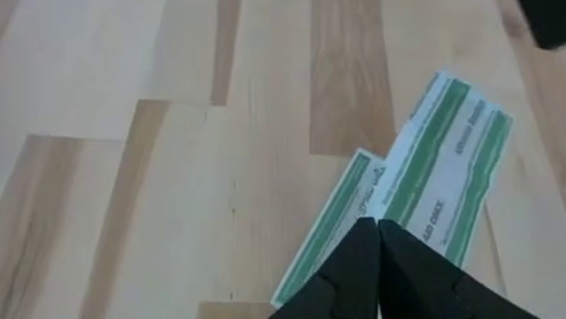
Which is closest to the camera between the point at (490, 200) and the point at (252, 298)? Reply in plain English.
Between the point at (490, 200) and the point at (252, 298), the one that comes first in depth is the point at (252, 298).
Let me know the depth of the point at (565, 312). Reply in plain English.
In camera coordinates, the point at (565, 312) has a depth of 18.0 centimeters.
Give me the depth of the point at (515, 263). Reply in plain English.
In camera coordinates, the point at (515, 263) has a depth of 19.2 centimeters.
